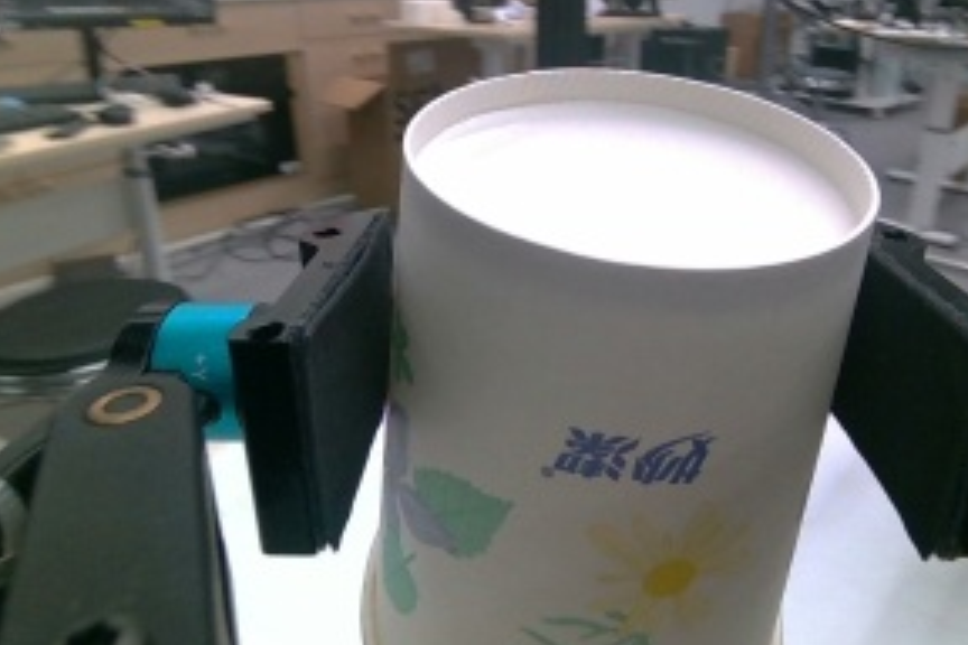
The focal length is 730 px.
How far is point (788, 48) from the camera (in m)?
4.261
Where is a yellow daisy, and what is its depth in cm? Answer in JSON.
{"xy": [670, 566], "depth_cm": 8.2}
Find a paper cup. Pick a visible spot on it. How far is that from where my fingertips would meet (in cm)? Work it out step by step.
Where the fingertips would meet: pixel (605, 294), depth ≈ 11.2 cm
Paper cup: pixel (640, 213), depth ≈ 8.0 cm
Ahead = object depth − fingertip depth = 8.0 − 11.2 = -3.2 cm
Right of the fingertips ≈ 0.1 cm
Down from the fingertips ≈ -1.1 cm
Straight-line distance = √(ahead² + right² + down²) = √((-3.2)² + 0.1² + (-1.1)²) = 3.4 cm
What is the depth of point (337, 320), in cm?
8.2
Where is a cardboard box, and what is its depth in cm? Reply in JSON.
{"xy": [431, 62], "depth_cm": 254.3}
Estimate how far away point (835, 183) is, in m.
0.090
